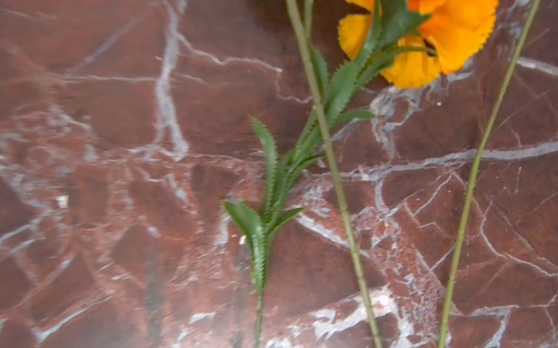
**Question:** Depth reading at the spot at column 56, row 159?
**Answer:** The camera is 163 mm from the spot at column 56, row 159.

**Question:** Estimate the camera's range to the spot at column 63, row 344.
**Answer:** 161 mm, roughly.

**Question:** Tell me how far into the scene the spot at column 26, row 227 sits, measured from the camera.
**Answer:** Close to 162 mm.

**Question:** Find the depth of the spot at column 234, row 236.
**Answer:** Roughly 164 mm from the viewpoint.

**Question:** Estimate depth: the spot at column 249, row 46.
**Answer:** Roughly 167 mm.

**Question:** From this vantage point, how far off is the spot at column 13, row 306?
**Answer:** It's 161 mm away.

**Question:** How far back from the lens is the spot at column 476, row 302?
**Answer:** Looks like 166 mm.

